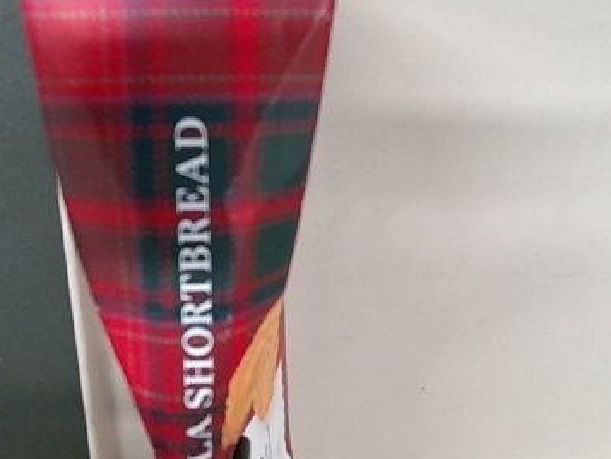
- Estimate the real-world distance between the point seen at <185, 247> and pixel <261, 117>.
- 2.1 cm
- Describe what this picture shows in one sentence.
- A red and green tartan shortbread package is seen up close against a plain off-white surface, with a dark grey area along the left edge.
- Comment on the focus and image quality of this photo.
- The image is somewhat soft and grainy, though the large white lettering is still readable.
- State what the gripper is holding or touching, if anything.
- It isn't clear whether the gripper is holding anything, as only a small dark shape shows at the bottom edge, in front of the package.
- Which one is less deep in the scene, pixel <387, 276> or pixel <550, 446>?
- pixel <387, 276>
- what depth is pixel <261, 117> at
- 9.1 cm
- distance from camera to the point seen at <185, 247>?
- 9.3 cm
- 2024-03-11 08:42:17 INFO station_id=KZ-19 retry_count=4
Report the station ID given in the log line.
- The station ID is KZ-19.
